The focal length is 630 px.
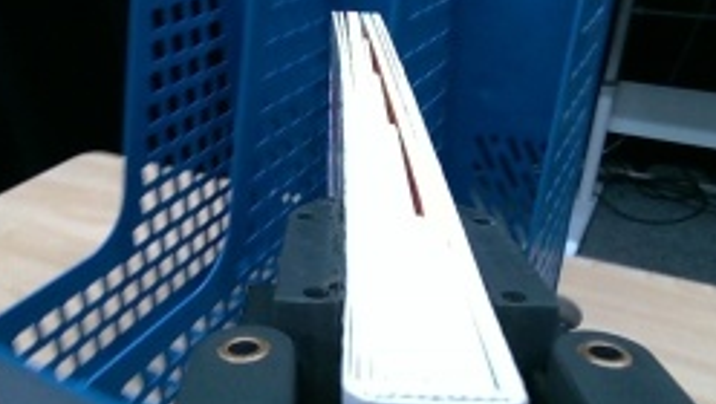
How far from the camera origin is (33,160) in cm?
143.2

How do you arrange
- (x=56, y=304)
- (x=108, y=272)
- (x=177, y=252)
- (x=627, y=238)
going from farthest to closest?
(x=627, y=238)
(x=177, y=252)
(x=108, y=272)
(x=56, y=304)

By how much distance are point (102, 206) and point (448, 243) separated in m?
0.582

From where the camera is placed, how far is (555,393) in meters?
0.072

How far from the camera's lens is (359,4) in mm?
413

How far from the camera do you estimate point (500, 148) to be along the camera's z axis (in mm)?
407

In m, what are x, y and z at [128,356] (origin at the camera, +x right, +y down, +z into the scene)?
(-0.114, 0.077, 0.305)

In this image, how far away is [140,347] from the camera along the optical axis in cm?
31.1

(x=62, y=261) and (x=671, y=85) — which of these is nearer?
(x=62, y=261)

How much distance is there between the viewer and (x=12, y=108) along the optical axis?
53.51 inches

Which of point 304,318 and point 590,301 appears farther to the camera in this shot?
point 590,301

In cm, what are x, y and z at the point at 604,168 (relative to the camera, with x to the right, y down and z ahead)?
(78.1, -10.3, 202.3)

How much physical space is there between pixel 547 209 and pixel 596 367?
24.2cm

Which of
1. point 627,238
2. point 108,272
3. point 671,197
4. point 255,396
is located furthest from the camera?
point 671,197

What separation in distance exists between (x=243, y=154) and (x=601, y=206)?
5.608ft

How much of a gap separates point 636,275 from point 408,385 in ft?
1.607

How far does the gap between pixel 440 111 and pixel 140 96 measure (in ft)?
0.615

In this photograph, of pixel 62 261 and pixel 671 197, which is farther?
pixel 671 197

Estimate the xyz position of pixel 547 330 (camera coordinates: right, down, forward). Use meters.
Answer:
(0.024, 0.016, 0.080)

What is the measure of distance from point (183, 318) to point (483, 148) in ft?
0.707

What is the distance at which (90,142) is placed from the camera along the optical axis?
61.79 inches

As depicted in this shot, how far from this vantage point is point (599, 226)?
5.835ft

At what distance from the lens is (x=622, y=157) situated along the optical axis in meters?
2.075
